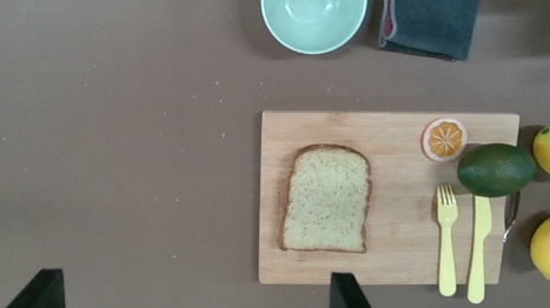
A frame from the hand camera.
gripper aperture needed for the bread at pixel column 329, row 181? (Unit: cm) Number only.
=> 10.1
